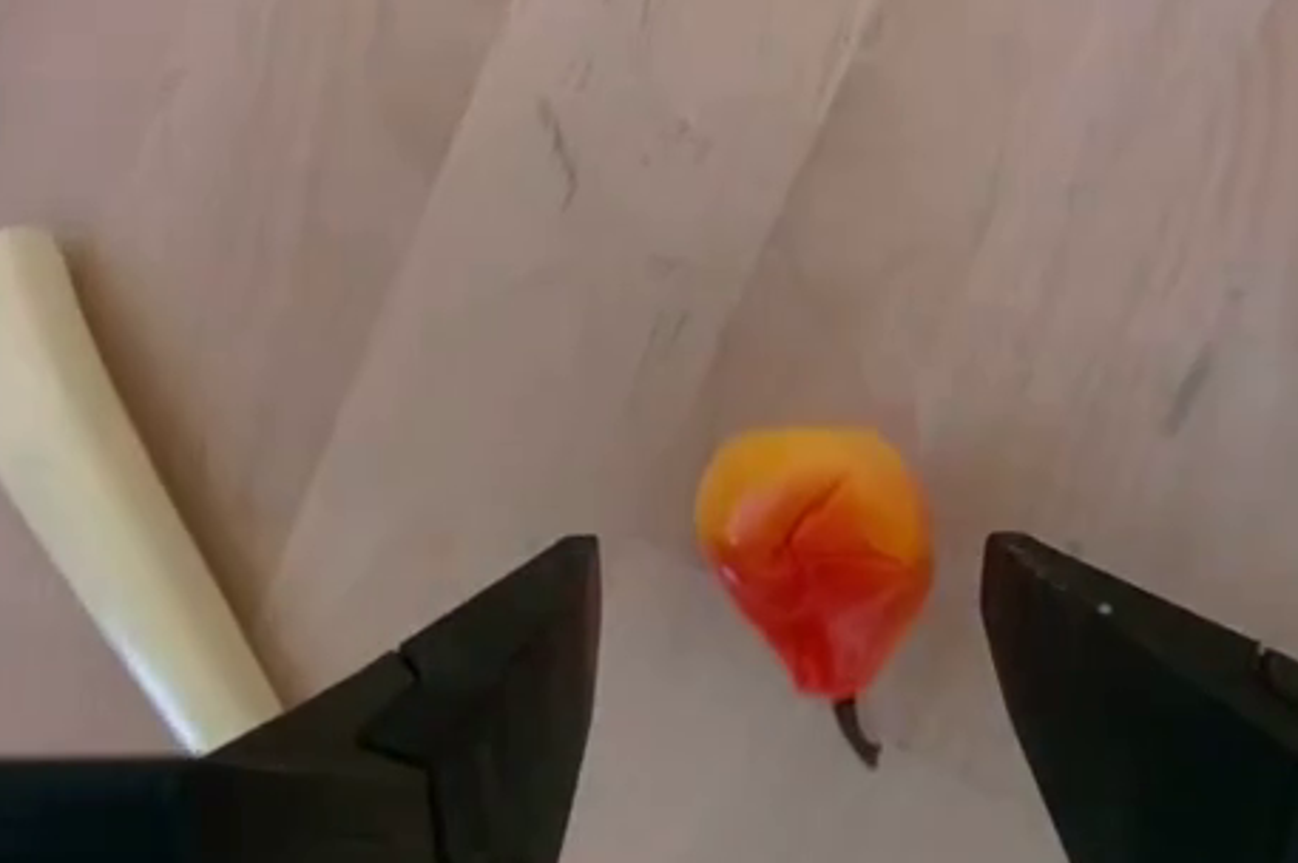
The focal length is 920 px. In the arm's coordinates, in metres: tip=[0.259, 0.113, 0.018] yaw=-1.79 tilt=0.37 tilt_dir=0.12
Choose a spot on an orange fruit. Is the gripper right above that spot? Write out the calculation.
Orange fruit: at (816, 549)
Going straight down, the gripper lands at: (789, 573)
Error right in the picture ≈ 0.003 m
Error up in the picture ≈ 0.004 m
Picture right, in the arm's axes = (cos(yaw), sin(yaw)) = (cos(-1.79), sin(-1.79)) = (-0.217, -0.976)
Picture up, in the arm's axes = (-sin(yaw), cos(yaw)) = (0.976, -0.217)
Move = error right * picture right + error up * picture up = 0.003 * (-0.217, -0.976) + 0.004 * (0.976, -0.217) = (0.003, -0.004) m
Target = tip + move = (0.259, 0.113) + (0.003, -0.004) = (0.262, 0.109) m
Distance to move = sqrt(0.003^2 + (-0.004)^2) = 0.005 m
Lined up (within 0.02 m)? 0.005 < 0.02, so yes
